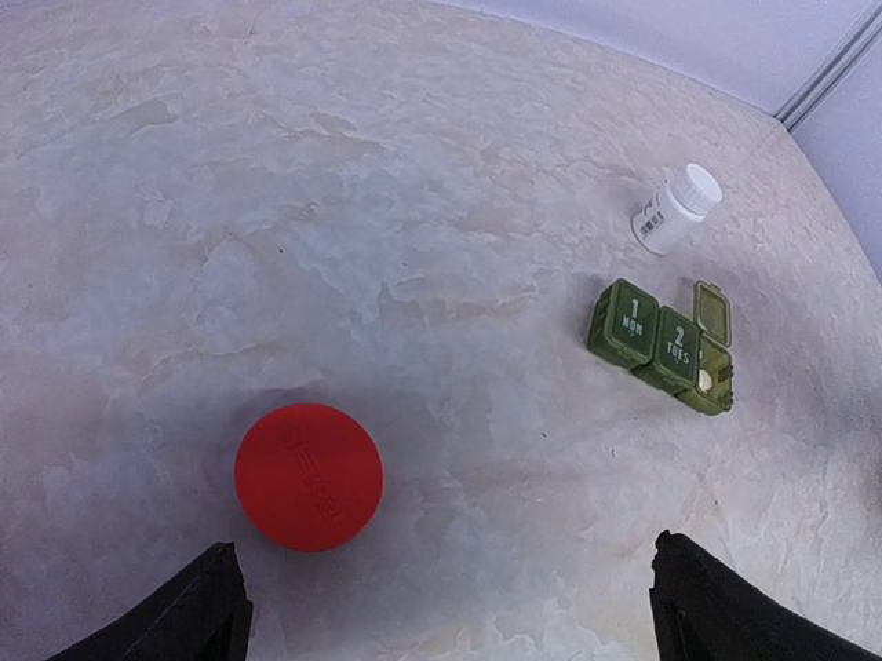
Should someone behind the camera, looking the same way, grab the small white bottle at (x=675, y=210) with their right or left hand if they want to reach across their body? Left.
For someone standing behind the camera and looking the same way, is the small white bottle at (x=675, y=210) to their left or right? Right.
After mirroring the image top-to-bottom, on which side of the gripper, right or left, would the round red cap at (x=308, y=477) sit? Left.
